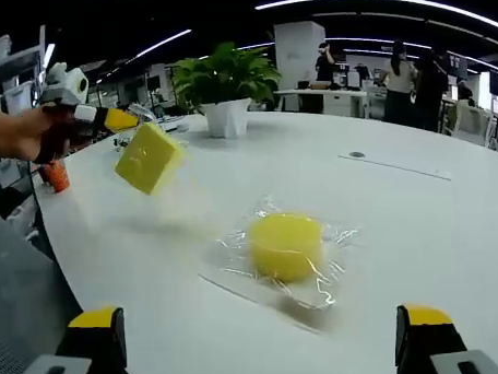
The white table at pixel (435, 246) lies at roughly 9.5 inches from the camera.
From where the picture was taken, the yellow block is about 8.9 inches away.
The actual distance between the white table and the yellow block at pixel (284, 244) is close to 8.4 inches.
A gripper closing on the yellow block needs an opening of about 2.9 inches.
